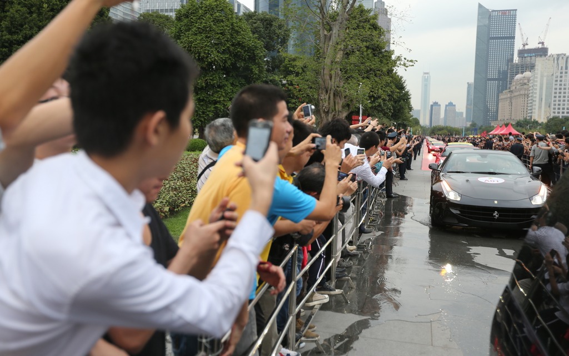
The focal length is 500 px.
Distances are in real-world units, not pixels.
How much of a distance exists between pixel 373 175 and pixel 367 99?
14.7 metres

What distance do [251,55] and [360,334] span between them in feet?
125

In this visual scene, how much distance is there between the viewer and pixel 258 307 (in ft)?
10.2

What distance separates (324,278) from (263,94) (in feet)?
11.4

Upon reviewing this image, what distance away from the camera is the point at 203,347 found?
1999mm

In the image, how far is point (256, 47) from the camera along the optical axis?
133 feet

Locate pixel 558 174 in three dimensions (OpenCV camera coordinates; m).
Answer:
(8.54, -0.11, 15.59)

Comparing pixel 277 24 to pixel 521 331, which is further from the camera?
pixel 277 24

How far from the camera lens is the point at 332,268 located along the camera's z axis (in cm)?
584

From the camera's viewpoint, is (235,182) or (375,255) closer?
(235,182)

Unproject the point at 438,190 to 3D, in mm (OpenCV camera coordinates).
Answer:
(2826, 229, 9172)

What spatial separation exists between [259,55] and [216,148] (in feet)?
122

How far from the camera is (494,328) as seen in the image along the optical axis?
2.80 metres

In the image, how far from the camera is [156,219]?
2139 mm

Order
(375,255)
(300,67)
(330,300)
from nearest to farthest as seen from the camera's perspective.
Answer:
1. (330,300)
2. (375,255)
3. (300,67)

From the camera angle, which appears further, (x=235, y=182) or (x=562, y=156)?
(x=562, y=156)

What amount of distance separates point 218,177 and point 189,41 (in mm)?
38121

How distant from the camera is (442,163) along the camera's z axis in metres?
10.7

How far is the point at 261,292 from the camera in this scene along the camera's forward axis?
8.96 feet

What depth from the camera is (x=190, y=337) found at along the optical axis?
224 cm

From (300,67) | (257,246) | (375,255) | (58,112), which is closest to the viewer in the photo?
(257,246)

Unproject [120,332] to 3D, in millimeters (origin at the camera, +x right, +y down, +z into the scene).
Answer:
(-479, 452, 1466)

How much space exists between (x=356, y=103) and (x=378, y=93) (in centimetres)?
112
